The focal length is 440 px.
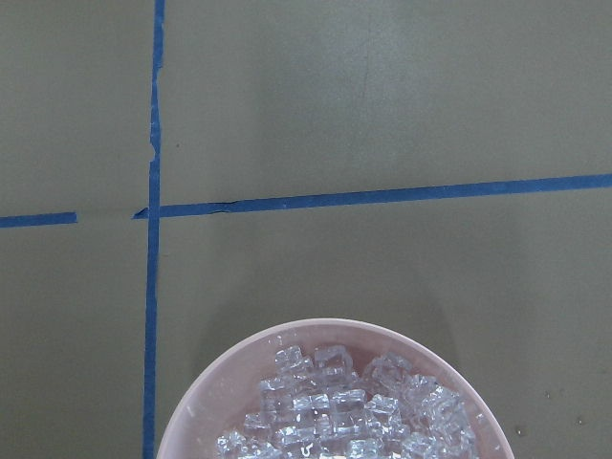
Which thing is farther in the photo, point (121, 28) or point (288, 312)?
point (121, 28)

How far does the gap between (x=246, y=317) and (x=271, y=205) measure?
0.095 m

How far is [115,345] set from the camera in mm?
369

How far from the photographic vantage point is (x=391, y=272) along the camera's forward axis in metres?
0.348

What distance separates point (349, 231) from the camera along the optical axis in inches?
14.07

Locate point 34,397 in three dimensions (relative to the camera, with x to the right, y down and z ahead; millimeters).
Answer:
(-230, 143, 372)

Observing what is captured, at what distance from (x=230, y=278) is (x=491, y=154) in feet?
0.762

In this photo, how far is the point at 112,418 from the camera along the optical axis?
0.361m

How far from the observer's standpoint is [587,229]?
1.096 feet

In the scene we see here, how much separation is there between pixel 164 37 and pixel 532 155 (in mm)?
335

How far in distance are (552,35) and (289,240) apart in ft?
0.893

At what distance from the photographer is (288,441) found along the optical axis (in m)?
0.301

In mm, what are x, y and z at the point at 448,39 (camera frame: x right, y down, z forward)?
(119, -158, 371)

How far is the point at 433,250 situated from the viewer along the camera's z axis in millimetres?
347

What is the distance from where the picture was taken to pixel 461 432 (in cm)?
26.1

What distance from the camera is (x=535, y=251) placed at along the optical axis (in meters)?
0.337

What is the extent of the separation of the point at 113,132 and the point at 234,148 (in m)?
0.115

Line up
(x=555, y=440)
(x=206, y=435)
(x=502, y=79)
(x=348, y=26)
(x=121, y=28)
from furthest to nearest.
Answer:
1. (x=121, y=28)
2. (x=348, y=26)
3. (x=502, y=79)
4. (x=555, y=440)
5. (x=206, y=435)

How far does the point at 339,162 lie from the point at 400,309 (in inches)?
5.06

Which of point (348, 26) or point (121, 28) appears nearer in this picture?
point (348, 26)

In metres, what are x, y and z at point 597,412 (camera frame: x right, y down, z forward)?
(0.208, 0.132, 0.315)

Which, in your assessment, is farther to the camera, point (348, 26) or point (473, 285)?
point (348, 26)

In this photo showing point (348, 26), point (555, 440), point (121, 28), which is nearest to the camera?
point (555, 440)
